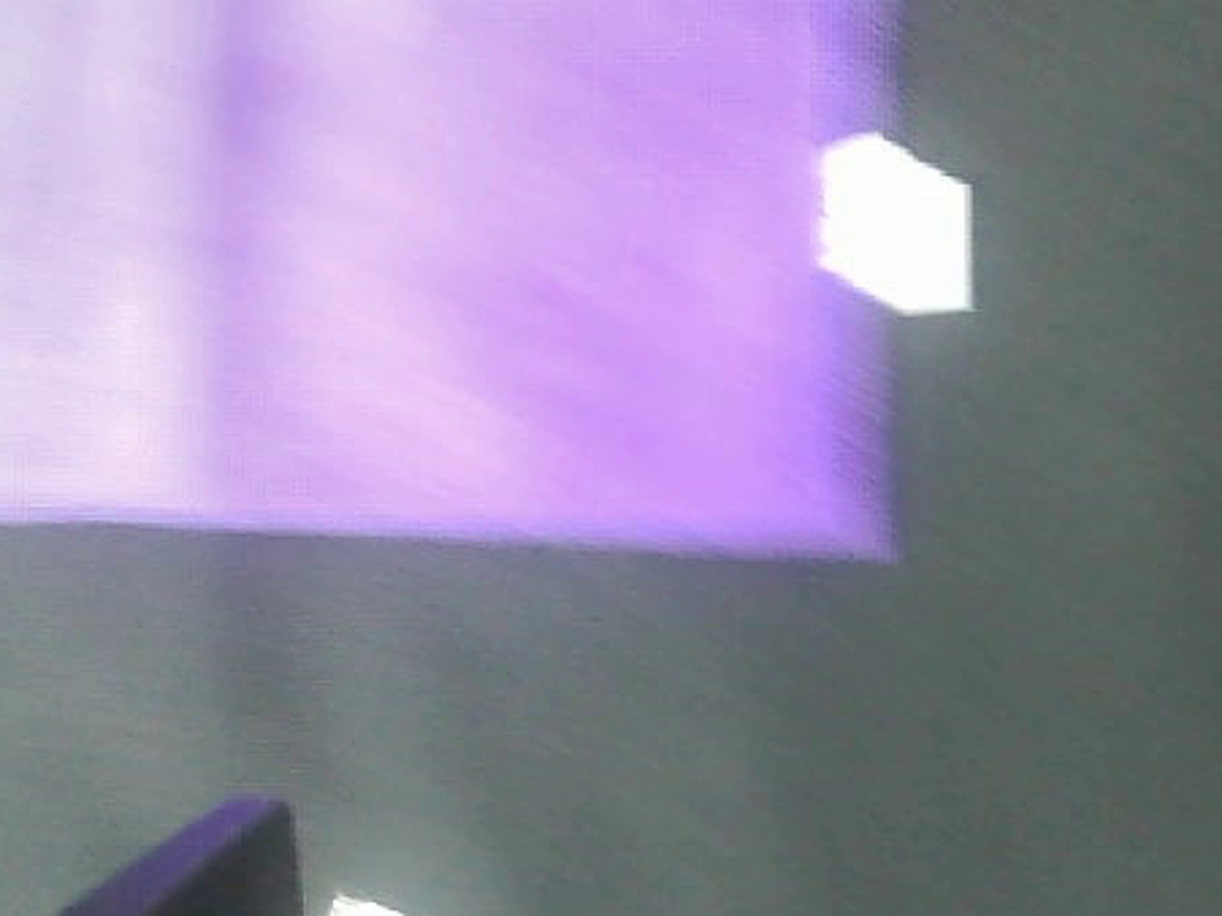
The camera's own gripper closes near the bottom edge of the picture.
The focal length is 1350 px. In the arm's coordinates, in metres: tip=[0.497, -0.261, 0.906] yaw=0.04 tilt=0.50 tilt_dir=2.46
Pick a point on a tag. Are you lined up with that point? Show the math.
Tag: at (895, 223)
Spot straight below the gripper: (1054, 666)
Error right in the image ≈ -0.033 m
Error up in the image ≈ 0.089 m
Image right, in the arm's axes = (cos(yaw), sin(yaw)) = (cos(0.04), sin(0.04)) = (0.999, 0.040)
Image up, in the arm's axes = (-sin(yaw), cos(yaw)) = (-0.040, 0.999)
Move = error right × image right + error up × image up = -0.033 × (0.999, 0.040) + 0.089 × (-0.040, 0.999) = (-0.037, 0.088) m
New position = tip + move = (0.497, -0.261) + (-0.037, 0.088) = (0.460, -0.173) m
Length of the move = √((-0.037)² + 0.088²) = 0.095 m
Lined up (within 0.02 m)? 0.095 ≥ 0.02, so no
